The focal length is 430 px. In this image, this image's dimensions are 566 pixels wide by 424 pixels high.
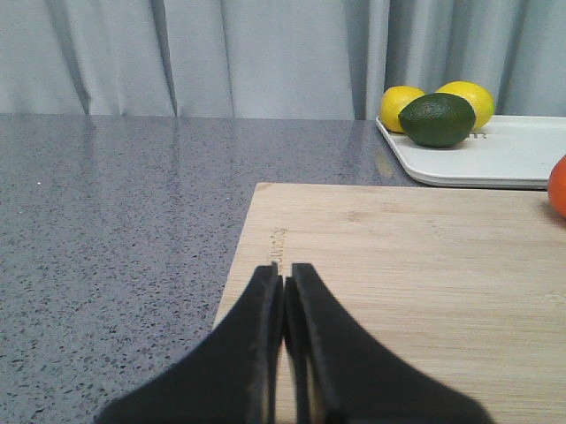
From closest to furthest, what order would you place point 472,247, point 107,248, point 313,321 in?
point 313,321
point 472,247
point 107,248

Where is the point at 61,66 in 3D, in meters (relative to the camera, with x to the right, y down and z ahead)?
(-0.329, -0.186, 0.647)

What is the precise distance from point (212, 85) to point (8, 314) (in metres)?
0.477

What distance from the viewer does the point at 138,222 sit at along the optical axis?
0.346 m

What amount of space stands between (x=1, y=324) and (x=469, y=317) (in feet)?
0.798

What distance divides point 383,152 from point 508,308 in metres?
0.314

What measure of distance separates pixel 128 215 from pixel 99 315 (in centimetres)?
13.0

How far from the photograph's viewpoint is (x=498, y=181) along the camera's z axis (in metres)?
0.411

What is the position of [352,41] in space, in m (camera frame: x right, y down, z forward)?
(0.101, -0.223, 0.641)

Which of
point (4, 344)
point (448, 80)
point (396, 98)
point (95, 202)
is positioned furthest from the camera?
point (448, 80)

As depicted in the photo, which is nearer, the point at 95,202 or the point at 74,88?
the point at 95,202

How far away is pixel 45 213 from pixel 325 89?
0.434m

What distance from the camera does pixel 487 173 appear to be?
447mm

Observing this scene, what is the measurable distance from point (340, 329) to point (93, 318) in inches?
7.74

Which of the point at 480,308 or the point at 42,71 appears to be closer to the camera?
the point at 480,308

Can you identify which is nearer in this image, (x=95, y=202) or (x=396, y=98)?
(x=95, y=202)

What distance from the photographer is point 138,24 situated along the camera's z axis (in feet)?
2.027

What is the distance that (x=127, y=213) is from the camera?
0.361 metres

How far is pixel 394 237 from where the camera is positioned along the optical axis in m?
0.296

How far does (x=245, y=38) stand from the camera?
0.635m

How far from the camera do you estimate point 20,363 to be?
0.677 feet

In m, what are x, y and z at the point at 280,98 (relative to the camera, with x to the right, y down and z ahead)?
(-0.004, -0.145, 0.669)

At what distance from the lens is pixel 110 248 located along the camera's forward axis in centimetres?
30.7
